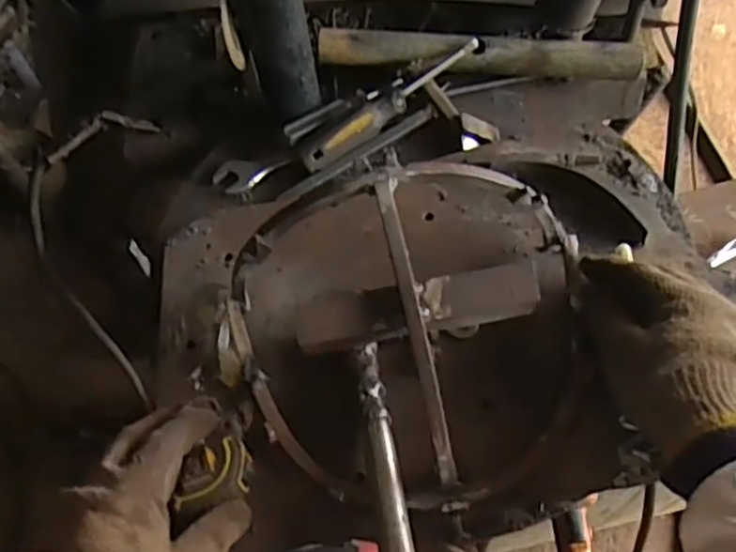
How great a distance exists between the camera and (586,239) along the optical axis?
0.529 meters

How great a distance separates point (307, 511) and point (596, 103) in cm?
47.4

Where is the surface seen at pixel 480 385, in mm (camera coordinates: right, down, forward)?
(79, 77, 505)

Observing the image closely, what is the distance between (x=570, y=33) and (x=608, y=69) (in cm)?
4.7

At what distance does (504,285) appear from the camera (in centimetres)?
41.9

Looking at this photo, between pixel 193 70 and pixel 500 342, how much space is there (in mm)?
434

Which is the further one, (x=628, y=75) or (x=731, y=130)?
(x=731, y=130)

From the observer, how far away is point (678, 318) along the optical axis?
1.364 feet

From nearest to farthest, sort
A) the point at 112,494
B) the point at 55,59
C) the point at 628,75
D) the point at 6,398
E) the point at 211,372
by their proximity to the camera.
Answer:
the point at 112,494 → the point at 211,372 → the point at 628,75 → the point at 6,398 → the point at 55,59

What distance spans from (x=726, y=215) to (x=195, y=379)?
689 millimetres

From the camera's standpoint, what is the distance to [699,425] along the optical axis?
383 mm

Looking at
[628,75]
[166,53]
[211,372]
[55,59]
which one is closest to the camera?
[211,372]

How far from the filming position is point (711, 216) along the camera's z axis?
879 mm

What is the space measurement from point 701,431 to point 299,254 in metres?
0.308

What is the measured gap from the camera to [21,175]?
141.8 centimetres

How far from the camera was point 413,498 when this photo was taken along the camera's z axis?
0.447 metres

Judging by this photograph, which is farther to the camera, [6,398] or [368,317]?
[6,398]

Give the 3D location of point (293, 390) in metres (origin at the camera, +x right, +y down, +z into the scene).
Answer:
(-0.053, 0.081, 0.506)

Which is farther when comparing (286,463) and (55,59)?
(55,59)

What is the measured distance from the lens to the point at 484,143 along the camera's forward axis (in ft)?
1.999

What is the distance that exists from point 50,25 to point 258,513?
1644 millimetres

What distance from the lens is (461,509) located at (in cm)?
43.1

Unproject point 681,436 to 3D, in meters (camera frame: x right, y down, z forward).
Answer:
(0.172, 0.088, 0.392)
